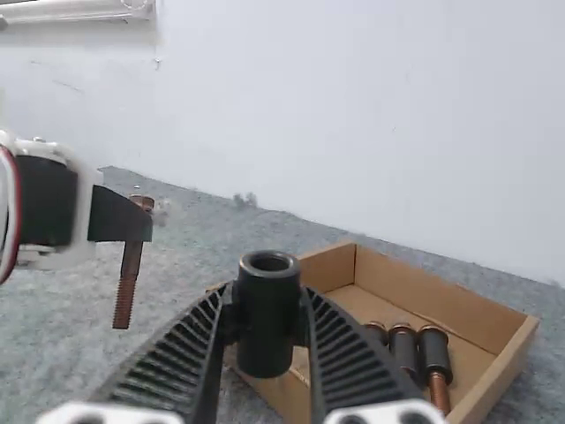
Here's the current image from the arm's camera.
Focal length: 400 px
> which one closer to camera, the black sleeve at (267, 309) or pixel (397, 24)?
the black sleeve at (267, 309)
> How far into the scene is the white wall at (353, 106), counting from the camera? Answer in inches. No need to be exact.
17 inches
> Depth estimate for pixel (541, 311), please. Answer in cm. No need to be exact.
34 centimetres
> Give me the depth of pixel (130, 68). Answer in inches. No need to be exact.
24 inches
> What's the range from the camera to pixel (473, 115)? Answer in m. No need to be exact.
0.38 metres
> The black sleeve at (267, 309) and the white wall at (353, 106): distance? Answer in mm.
369 millimetres
